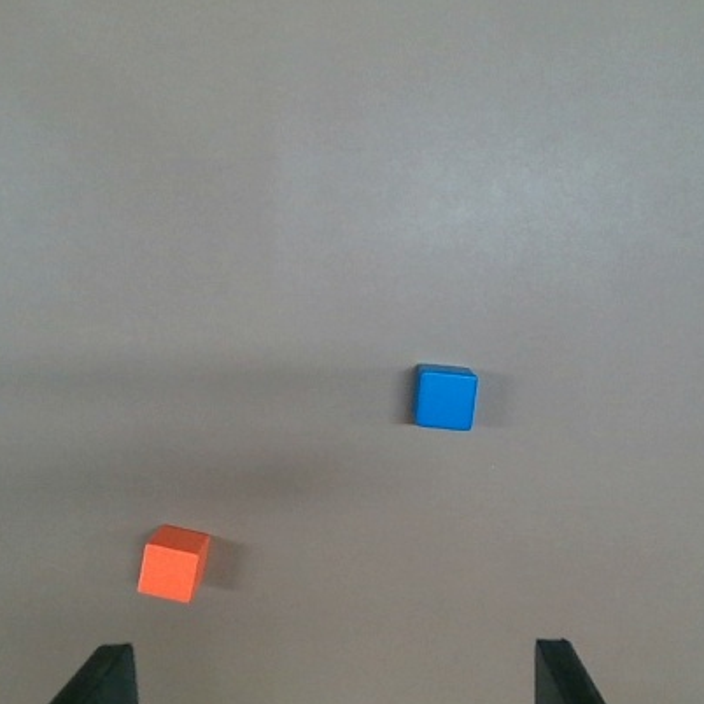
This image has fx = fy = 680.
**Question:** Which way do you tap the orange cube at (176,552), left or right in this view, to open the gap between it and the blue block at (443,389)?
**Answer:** Left

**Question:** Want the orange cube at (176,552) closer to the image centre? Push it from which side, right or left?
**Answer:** Left

